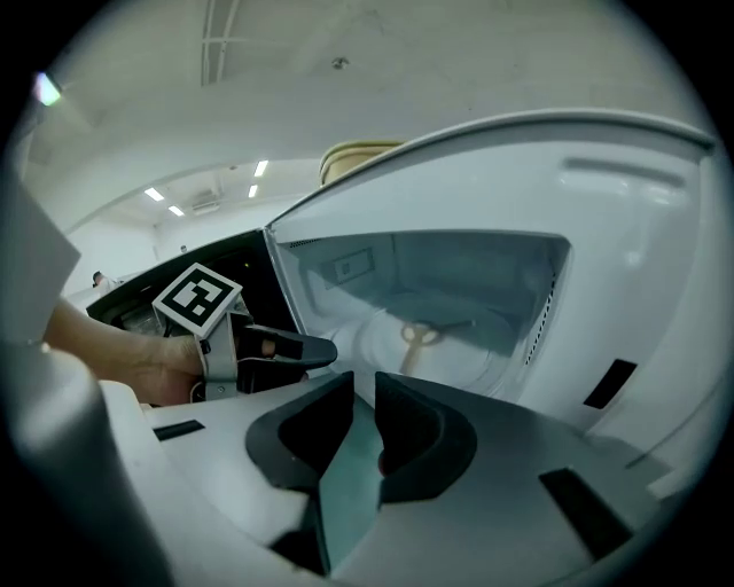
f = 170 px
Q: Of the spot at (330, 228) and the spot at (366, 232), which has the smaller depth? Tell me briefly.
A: Closer: the spot at (366, 232)
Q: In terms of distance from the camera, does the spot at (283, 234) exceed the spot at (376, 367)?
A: No
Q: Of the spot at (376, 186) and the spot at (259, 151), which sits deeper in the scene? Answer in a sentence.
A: The spot at (259, 151) is the farther one.
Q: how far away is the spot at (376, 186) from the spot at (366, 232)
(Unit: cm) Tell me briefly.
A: approx 2.4 centimetres
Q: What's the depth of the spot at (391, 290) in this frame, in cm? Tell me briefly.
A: Approximately 41.7 centimetres.
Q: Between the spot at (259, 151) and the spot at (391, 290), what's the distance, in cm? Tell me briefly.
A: Close to 299.4 centimetres.
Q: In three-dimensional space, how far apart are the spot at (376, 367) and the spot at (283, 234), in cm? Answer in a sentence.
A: I'd say 20.9 centimetres.
